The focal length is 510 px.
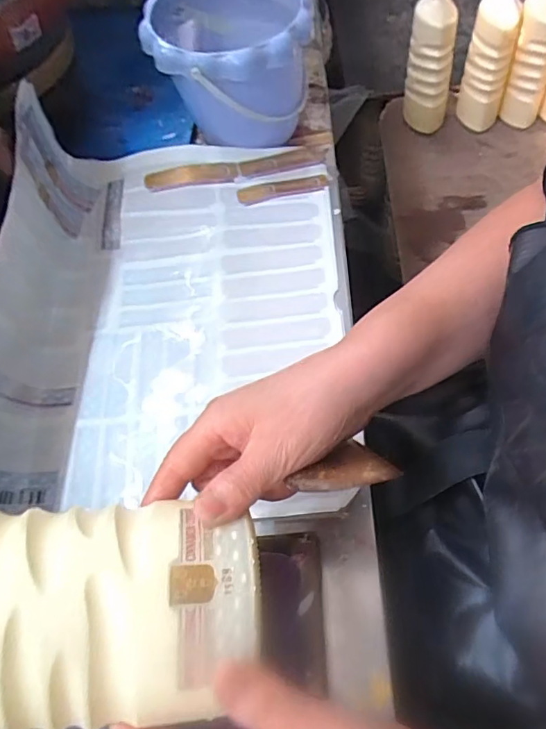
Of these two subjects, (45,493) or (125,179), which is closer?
(45,493)

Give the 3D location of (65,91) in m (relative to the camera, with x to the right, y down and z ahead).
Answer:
(-0.202, -0.268, 0.611)

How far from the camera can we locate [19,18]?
0.493 m

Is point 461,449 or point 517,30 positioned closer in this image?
point 461,449

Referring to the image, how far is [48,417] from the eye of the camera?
17.62 inches

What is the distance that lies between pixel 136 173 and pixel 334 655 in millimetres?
489

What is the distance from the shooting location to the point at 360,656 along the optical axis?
0.313m

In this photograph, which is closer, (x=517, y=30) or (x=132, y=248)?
(x=132, y=248)

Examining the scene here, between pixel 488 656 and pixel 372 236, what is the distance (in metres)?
0.917

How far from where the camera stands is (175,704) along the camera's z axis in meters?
0.222

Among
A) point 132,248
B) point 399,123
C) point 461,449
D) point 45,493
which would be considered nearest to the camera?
point 461,449

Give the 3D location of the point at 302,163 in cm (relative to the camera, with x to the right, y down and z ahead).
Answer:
(3.7, -20.1, 57.2)

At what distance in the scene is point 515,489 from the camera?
0.738 ft

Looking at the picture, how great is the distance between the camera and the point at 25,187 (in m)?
0.494

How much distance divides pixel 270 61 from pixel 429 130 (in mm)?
617

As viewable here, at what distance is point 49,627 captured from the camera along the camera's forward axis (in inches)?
8.60

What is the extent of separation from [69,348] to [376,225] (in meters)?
0.752

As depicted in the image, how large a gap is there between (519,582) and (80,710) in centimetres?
20.6

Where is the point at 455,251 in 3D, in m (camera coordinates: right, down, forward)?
(0.120, -0.070, 0.332)

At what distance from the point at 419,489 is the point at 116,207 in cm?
40.8

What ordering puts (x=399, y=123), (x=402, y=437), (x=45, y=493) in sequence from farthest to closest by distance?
(x=399, y=123) > (x=45, y=493) > (x=402, y=437)

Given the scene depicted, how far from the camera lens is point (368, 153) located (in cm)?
124.8

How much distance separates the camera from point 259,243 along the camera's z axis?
522mm
